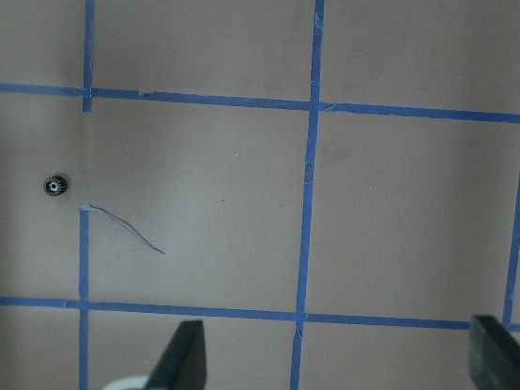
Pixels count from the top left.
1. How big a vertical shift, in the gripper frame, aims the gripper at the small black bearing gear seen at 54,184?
up by 0.5 inches
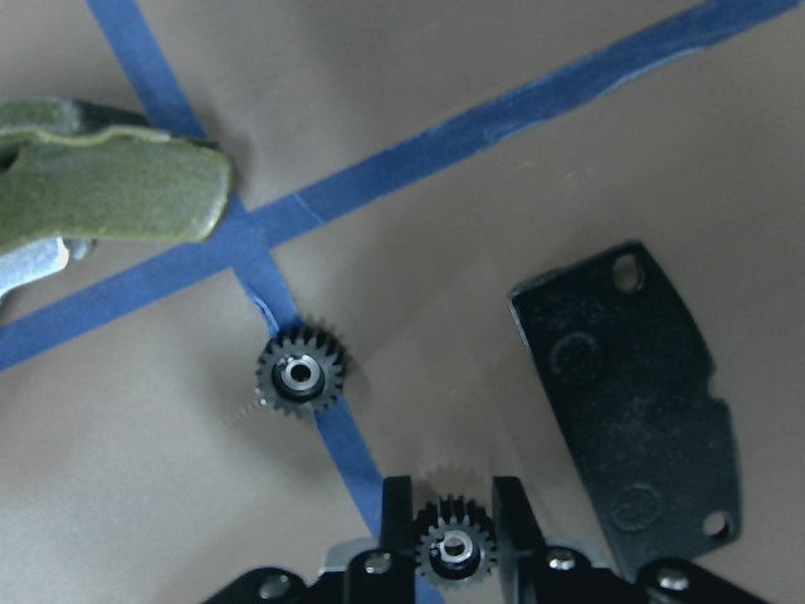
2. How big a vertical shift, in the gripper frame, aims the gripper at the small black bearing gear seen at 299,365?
up by 1.7 inches
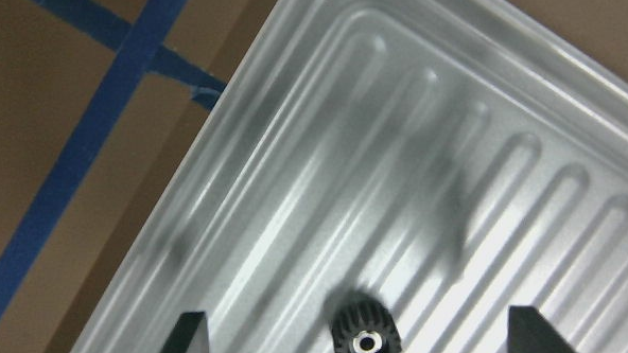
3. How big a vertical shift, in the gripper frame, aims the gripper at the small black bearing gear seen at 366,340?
down by 0.2 inches
